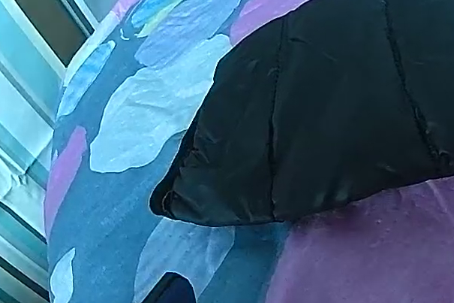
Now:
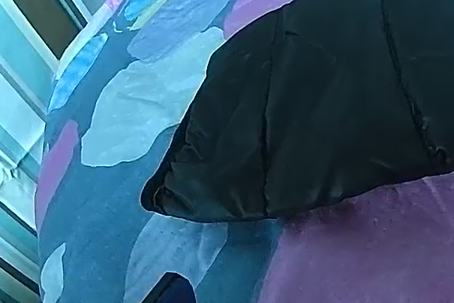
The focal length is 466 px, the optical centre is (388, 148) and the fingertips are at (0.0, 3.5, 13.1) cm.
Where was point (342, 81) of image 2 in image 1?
[344, 85]
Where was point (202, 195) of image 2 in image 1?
[211, 199]
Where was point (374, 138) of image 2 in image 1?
[379, 143]
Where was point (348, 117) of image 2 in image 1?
[350, 120]
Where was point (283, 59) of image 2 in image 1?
[289, 65]
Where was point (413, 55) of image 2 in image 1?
[417, 60]
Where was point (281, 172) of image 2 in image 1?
[288, 176]
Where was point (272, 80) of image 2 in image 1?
[278, 86]
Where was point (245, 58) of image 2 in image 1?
[251, 64]
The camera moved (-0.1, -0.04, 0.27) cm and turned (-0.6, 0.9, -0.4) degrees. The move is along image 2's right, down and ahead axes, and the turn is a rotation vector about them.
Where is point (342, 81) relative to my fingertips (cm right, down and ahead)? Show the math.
In image 1: (344, 85)
Lens distortion: small
Corrected for the turn = (344, 85) rotated by (0.6, -0.9, 0.4) degrees = (337, 80)
Shift in x = 337 − 342 = -5 px, too small to triangulate
Depth by eye ≈ 15.4 cm
Right of the camera = (x − centre x) × depth ÷ focal length = (342 − 388) × 15.4 ÷ 466 = -1.5 cm
Down from the camera = (y − centre y) × depth ÷ focal length = (81 − 148) × 15.4 ÷ 466 = -2.2 cm
From the fingertips = (right, down, depth) − fingertips = (-1.5, -2.2, 15.4) − (0.0, 3.5, 13.1) = (-1.5, -5.7, 2.3) cm
Is that point where the fingertips would close? no
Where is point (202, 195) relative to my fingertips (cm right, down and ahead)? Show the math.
In image 1: (211, 199)
Lens distortion: too large to triangulate
Depth by eye ≈ 14.9 cm
Right of the camera ≈ -6.3 cm
Down from the camera ≈ 1.6 cm
From the fingertips = (right, down, depth) − fingertips = (-6.3, 1.6, 14.9) − (0.0, 3.5, 13.1) = (-6.3, -1.9, 1.8) cm
Is that point where the fingertips would close? no
